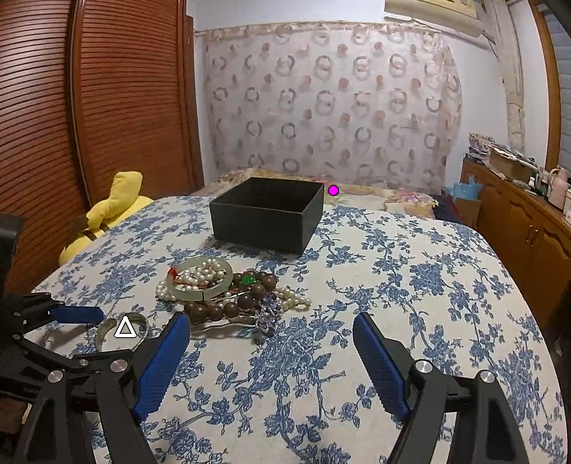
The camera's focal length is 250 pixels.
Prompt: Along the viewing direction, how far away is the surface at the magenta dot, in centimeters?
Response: 135.5 cm

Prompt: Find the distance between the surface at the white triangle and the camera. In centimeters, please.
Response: 19.3 cm

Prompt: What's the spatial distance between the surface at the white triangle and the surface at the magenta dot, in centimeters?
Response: 128.1 cm

